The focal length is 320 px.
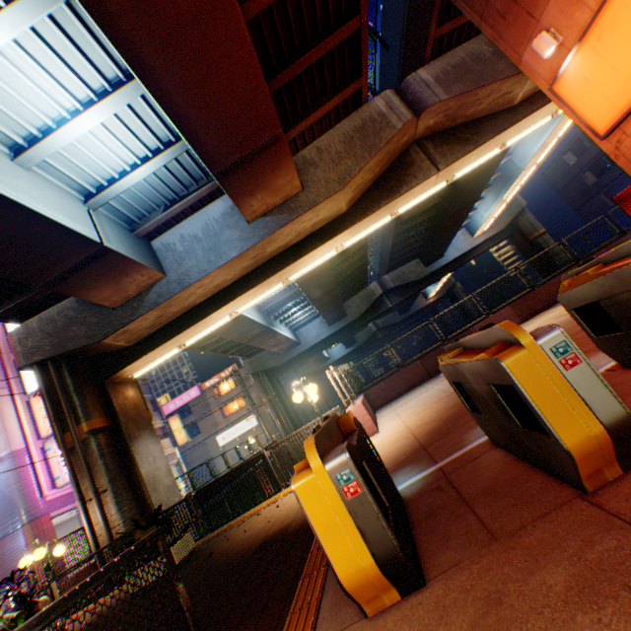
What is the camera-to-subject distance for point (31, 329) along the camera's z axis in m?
11.1

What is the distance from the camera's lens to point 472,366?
2811 mm

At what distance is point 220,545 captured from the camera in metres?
6.64

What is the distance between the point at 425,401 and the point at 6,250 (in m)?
10.8

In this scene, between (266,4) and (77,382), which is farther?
(77,382)

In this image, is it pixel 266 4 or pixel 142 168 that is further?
pixel 142 168

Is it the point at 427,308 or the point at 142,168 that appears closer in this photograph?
the point at 142,168

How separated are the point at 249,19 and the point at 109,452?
42.3 ft

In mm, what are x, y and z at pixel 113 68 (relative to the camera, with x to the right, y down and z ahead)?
(-4077, -4993, 6379)

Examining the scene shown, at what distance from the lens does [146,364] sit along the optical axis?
1248 centimetres

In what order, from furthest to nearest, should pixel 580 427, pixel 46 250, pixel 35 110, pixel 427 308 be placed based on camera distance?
1. pixel 427 308
2. pixel 46 250
3. pixel 35 110
4. pixel 580 427

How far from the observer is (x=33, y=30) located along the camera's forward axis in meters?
5.39

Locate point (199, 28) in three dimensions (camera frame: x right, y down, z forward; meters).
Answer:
(-1.94, -4.81, 5.28)

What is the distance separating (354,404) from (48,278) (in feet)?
28.8

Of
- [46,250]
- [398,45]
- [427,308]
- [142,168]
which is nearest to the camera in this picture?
[46,250]

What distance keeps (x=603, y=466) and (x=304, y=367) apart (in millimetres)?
56297

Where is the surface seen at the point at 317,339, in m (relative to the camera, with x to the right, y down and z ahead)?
(0.25, 2.43, 31.70)

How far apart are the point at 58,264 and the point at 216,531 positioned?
7.97m

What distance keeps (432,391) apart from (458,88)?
9.76 meters

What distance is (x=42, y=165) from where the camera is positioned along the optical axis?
7336 mm

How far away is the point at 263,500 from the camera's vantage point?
8.74 m

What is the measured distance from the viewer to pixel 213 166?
7820 mm

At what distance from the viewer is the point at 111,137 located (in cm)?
746
